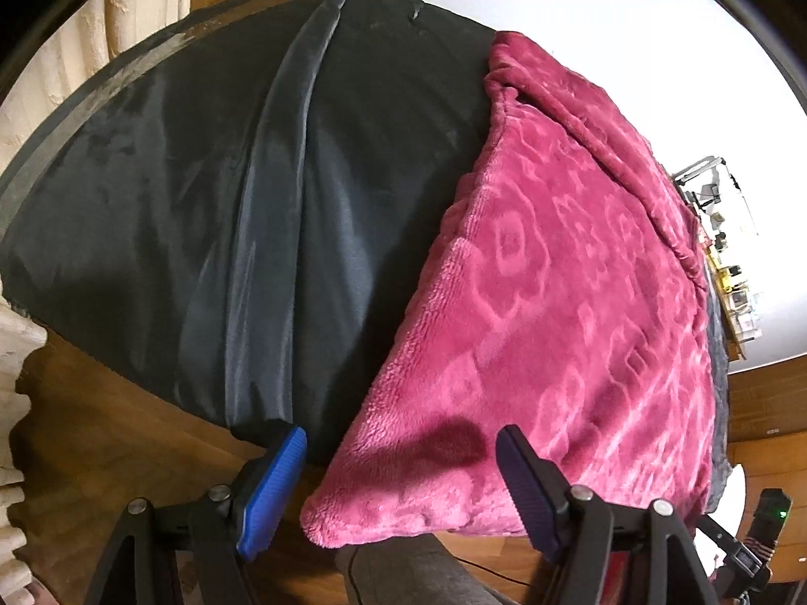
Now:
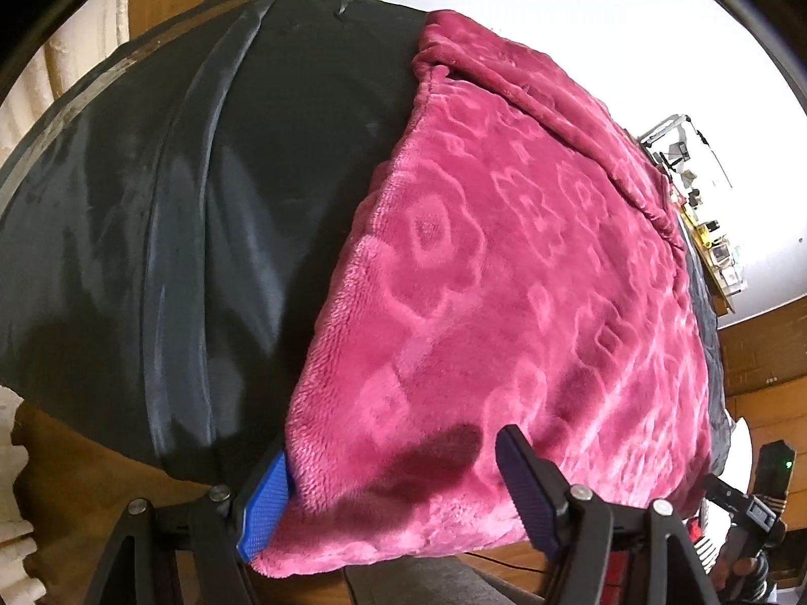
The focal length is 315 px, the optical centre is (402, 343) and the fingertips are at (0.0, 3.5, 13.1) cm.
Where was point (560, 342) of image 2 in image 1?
[598, 357]
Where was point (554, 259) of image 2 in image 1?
[599, 284]
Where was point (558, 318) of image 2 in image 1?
[598, 336]
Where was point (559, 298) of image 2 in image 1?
[600, 319]
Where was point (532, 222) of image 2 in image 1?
[584, 248]
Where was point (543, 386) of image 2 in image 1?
[583, 393]
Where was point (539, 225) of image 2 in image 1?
[588, 251]
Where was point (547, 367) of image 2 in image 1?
[587, 377]
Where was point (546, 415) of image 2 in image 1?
[581, 419]
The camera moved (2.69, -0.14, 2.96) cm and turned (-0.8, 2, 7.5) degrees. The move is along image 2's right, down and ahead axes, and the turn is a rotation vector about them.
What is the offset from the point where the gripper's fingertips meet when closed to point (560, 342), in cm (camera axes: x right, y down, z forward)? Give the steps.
Match in image 1: (598, 357)
Lens distortion: too large to triangulate
Depth: about 14.5 cm
Right of the camera: about 8.0 cm
Down from the camera: about -0.1 cm
Offset = (right, down, depth) - fingertips = (8.0, -0.1, 14.5) - (0.0, 3.5, 13.1) = (8.0, -3.6, 1.4) cm
Between the fingers? no
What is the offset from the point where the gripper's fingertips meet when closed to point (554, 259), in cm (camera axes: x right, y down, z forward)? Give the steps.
Match in image 1: (599, 284)
Lens distortion: too large to triangulate
Depth: about 15.3 cm
Right of the camera: about 8.3 cm
Down from the camera: about -4.6 cm
Offset = (right, down, depth) - fingertips = (8.3, -4.6, 15.3) - (0.0, 3.5, 13.1) = (8.3, -8.1, 2.2) cm
Between the fingers? no
